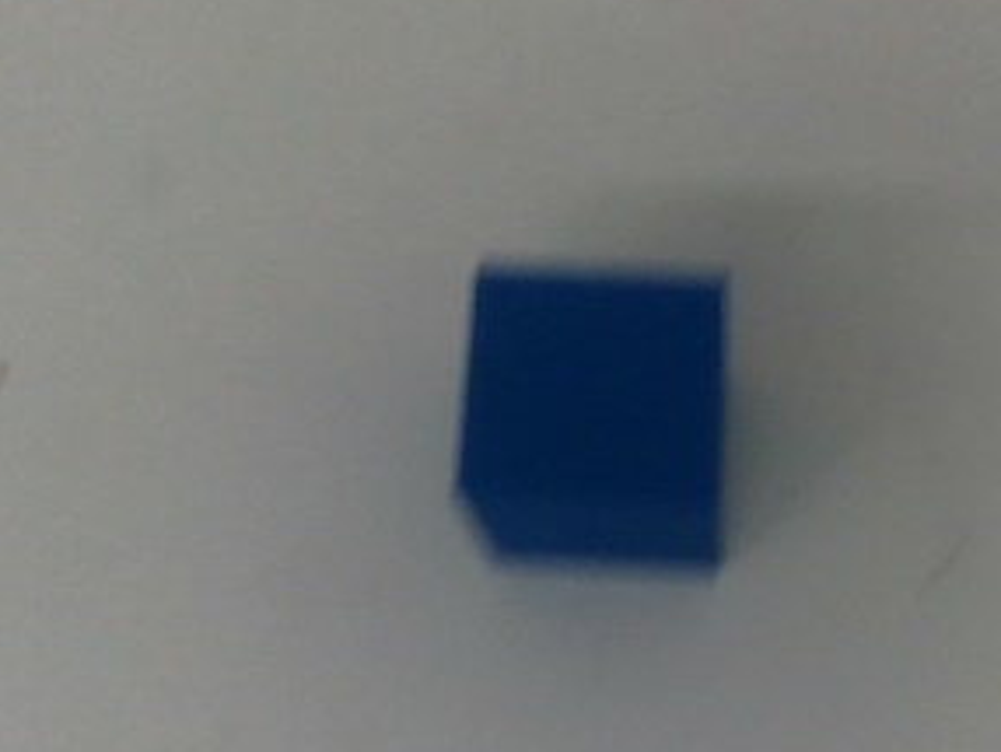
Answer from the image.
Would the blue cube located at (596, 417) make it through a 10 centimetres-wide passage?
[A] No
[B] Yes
[B]
